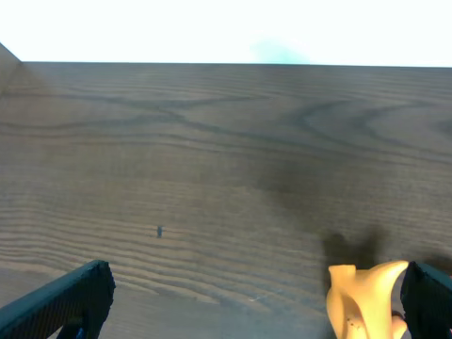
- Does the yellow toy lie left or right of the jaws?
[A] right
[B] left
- A
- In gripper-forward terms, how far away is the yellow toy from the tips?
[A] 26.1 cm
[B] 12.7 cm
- B
